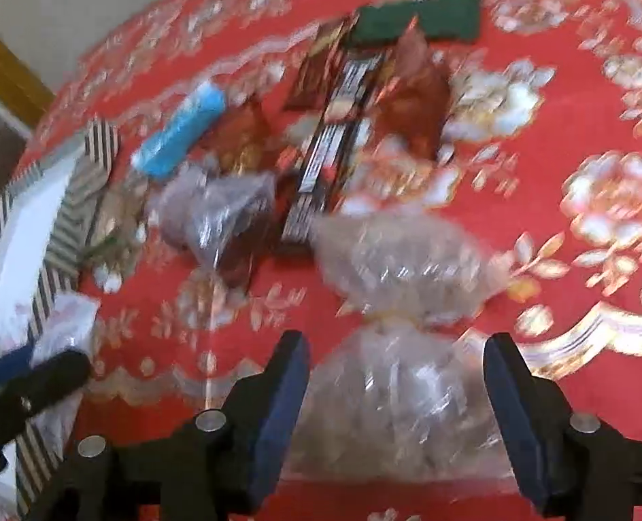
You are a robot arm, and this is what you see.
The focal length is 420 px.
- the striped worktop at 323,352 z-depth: Striped worktop not found.
- the point at 205,122 observed depth: 11.0 inches.
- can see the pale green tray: No.
